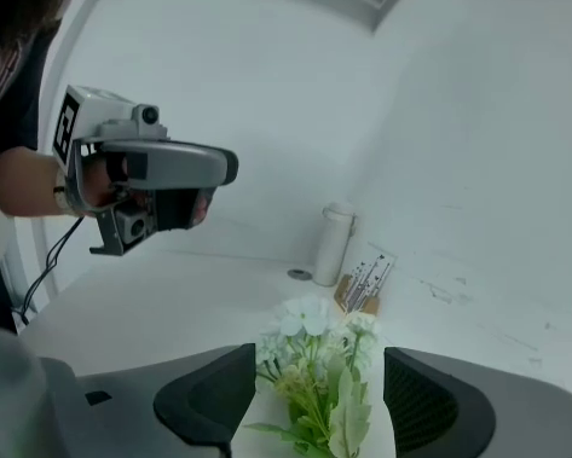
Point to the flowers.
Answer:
(323, 381)

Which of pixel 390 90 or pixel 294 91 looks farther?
pixel 294 91

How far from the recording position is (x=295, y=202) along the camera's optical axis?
19.75 inches

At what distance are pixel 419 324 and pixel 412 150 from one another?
295 mm

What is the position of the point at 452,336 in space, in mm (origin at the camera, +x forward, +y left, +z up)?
(149, -211, -135)

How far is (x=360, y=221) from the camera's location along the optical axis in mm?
392

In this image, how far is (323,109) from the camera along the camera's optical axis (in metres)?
0.453

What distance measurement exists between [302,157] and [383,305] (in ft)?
1.326

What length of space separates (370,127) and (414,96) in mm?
133

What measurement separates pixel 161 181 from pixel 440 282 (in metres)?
0.320

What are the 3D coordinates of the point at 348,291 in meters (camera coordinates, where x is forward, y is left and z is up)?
(0.363, -0.135, -0.136)

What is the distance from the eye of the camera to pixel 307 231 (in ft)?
1.720

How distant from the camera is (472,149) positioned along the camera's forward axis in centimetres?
16.2

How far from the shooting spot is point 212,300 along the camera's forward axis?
1.091ft

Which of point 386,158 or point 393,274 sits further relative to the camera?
point 386,158

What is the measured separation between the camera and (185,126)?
0.416m

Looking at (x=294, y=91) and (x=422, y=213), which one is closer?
(x=422, y=213)

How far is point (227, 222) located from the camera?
0.492m
